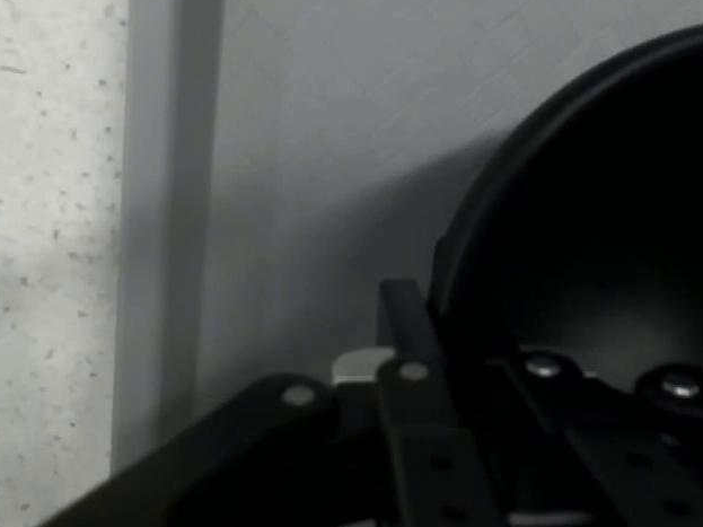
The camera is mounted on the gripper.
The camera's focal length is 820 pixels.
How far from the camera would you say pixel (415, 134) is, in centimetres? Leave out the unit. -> 21.2
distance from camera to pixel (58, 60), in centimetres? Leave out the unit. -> 19.9
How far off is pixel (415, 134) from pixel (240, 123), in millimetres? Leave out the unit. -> 45
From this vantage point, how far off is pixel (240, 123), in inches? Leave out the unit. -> 8.1
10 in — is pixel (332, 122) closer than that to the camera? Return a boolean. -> True
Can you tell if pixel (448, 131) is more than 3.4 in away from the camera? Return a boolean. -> True
